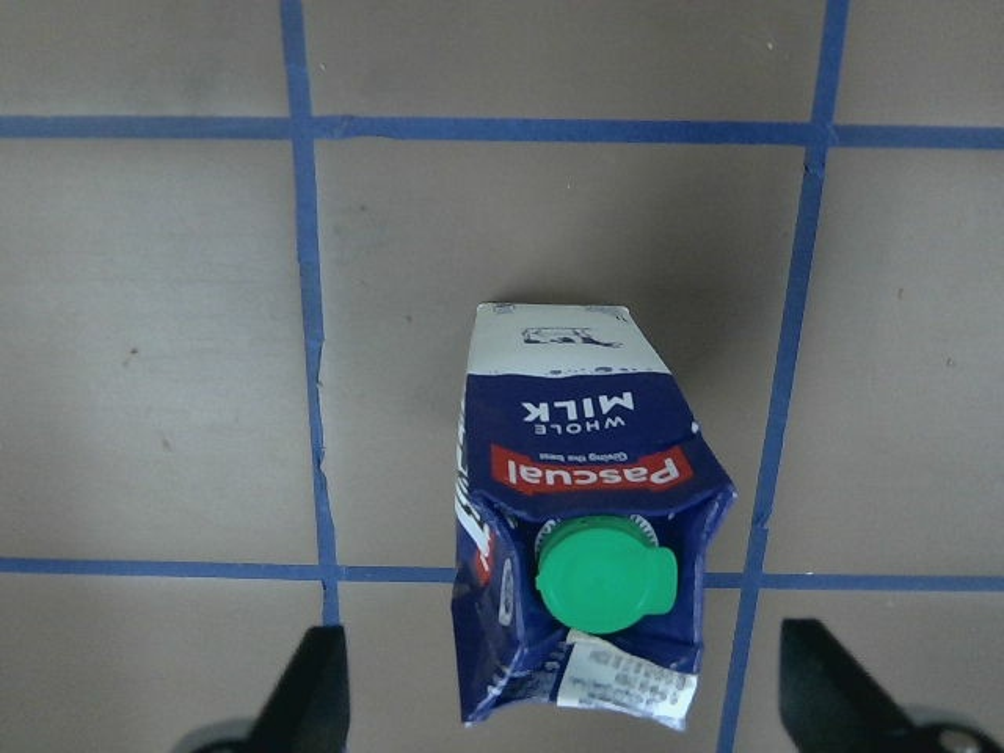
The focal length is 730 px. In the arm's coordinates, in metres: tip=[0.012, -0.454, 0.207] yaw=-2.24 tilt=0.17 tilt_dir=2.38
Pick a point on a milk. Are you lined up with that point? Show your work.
Milk: pixel (581, 549)
Going straight down, the gripper lands at: (553, 574)
Error right in the picture ≈ 0.007 m
Error up in the picture ≈ 0.007 m
Picture right, in the arm's axes = (cos(yaw), sin(yaw)) = (cos(-2.24), sin(-2.24)) = (-0.620, -0.784)
Picture up, in the arm's axes = (-sin(yaw), cos(yaw)) = (0.784, -0.620)
Move = error right × picture right + error up × picture up = 0.007 × (-0.620, -0.784) + 0.007 × (0.784, -0.620) = (0.001, -0.010) m
New position = tip + move = (0.012, -0.454) + (0.001, -0.010) = (0.013, -0.464) m
Distance to move = √(0.001² + (-0.010)²) = 0.010 m
Lined up (within 0.02 m)? 0.010 < 0.02, so yes
